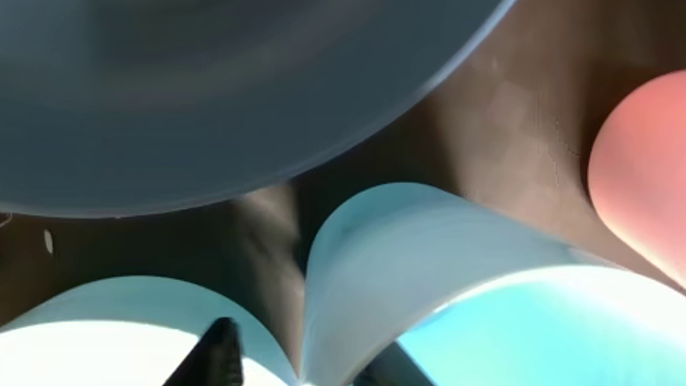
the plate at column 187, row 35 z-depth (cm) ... 13
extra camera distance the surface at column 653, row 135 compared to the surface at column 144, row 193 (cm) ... 4
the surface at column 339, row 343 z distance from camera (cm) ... 8
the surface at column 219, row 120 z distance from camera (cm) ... 12
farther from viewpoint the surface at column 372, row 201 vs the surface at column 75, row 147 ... surface at column 372, row 201
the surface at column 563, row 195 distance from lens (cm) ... 16
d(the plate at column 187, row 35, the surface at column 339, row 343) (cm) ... 9
